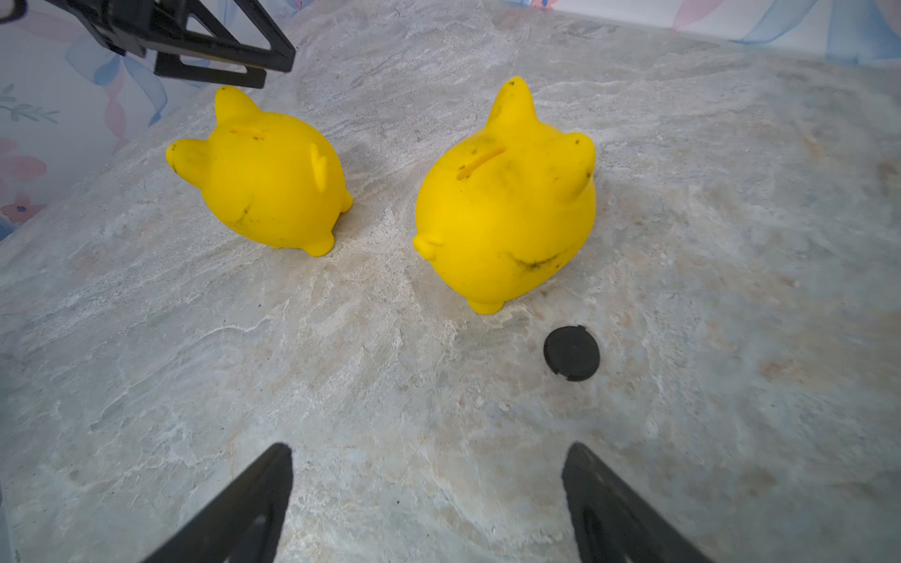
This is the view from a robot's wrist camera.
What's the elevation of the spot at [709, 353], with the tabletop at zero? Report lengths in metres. 0.000 m
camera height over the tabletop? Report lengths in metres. 0.230 m
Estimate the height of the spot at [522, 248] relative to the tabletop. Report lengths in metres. 0.077 m
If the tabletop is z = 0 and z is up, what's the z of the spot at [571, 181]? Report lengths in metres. 0.100 m
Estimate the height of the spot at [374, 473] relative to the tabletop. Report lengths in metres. 0.000 m
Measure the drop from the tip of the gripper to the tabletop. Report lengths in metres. 0.124 m
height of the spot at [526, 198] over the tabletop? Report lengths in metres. 0.094 m
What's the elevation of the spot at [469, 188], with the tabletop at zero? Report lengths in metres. 0.097 m
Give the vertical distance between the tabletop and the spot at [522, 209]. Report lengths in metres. 0.091 m
